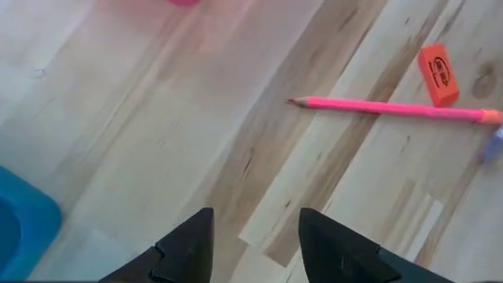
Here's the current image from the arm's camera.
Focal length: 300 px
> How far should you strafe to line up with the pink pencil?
Right: 115 mm.
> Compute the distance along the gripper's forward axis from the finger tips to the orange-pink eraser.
Around 163 mm.
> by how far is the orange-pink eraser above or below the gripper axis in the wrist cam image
Up: 45 mm.
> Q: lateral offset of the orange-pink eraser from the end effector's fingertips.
Right: 157 mm.
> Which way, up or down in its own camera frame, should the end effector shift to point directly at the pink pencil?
Up.
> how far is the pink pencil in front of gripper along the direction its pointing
Around 147 mm.
